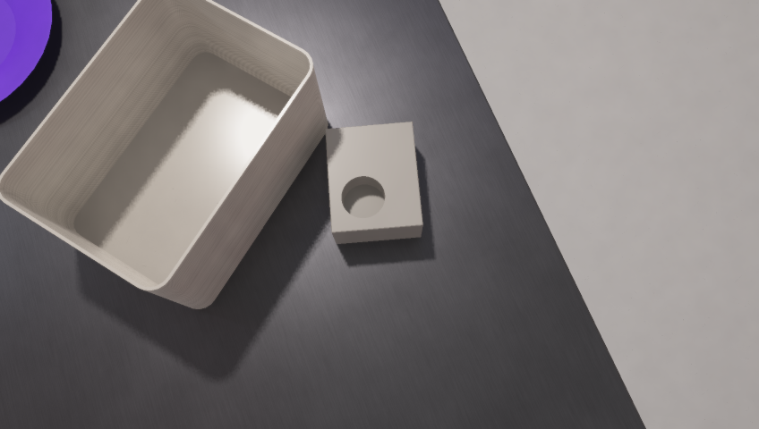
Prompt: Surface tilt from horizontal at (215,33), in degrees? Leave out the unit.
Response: 90

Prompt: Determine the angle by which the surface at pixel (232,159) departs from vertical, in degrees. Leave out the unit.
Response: 90

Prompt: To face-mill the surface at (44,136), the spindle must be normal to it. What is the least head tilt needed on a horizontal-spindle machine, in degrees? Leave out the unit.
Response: 0

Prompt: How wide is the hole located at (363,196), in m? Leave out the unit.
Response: 0.03

